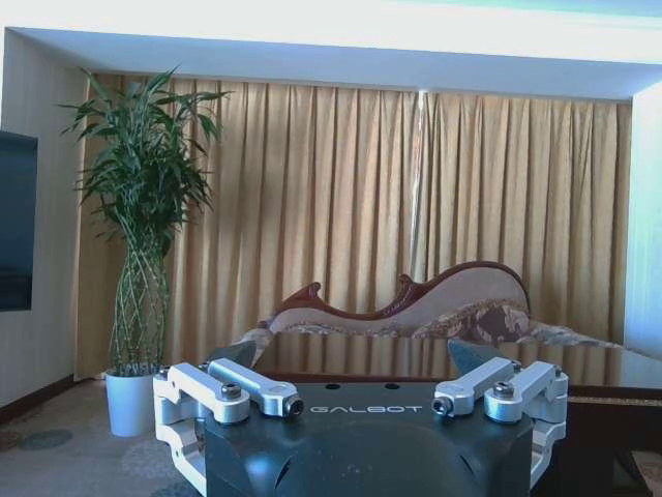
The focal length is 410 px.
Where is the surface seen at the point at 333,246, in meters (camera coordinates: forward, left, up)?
(3.107, -0.009, 0.053)

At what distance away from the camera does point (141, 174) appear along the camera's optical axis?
7.413 ft

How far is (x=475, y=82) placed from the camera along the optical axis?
8.962 ft

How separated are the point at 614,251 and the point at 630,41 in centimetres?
152.8

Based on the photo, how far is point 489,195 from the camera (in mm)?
3172

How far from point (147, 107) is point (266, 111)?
932 mm

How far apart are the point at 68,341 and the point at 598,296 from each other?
404.0 centimetres

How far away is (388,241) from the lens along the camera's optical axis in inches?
121.90

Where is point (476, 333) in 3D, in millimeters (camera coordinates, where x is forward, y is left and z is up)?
(2292, -811, -451)

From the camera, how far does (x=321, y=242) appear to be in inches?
122.27

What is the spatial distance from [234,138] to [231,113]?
192mm

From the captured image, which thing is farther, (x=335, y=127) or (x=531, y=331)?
(x=335, y=127)

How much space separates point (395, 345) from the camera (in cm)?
127.2

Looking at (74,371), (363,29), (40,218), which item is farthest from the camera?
(74,371)

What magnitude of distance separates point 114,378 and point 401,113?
263.2 cm

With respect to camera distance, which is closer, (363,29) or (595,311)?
(363,29)

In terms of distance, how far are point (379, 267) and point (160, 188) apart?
5.326 ft

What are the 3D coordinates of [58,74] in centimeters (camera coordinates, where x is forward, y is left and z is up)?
(271.7, 184.2, 120.9)

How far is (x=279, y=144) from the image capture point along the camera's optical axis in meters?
3.10

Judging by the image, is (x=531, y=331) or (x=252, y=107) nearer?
(x=531, y=331)

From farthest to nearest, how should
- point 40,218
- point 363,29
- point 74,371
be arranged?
point 74,371
point 40,218
point 363,29

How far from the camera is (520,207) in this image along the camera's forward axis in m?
3.16

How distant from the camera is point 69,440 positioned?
7.287 ft
